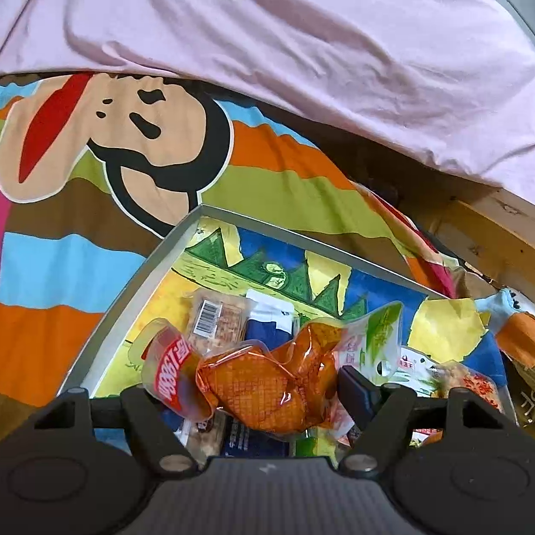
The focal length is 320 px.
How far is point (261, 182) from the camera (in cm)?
35.4
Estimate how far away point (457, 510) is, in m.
0.040
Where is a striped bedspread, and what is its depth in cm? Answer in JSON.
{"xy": [32, 264], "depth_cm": 19.7}
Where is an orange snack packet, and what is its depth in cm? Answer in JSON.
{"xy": [266, 391], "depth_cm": 13.4}
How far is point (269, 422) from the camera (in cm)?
13.3
